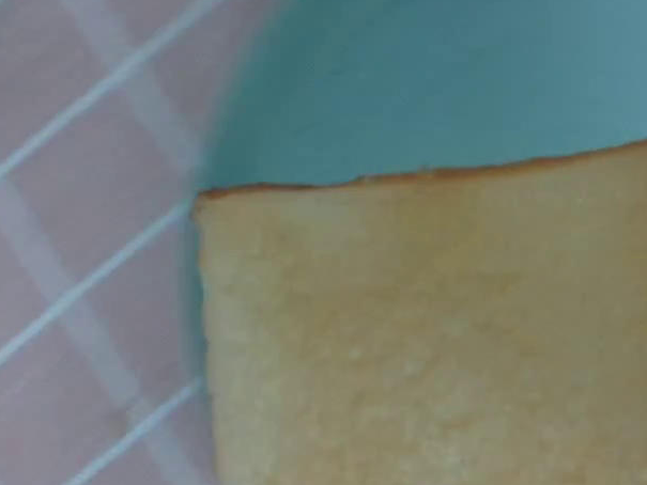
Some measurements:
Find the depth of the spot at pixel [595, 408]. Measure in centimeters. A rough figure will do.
11 cm or so.

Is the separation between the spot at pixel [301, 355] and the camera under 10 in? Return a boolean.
true

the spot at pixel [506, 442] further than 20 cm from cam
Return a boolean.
false

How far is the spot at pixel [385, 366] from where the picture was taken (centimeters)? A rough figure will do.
12 cm from the camera.

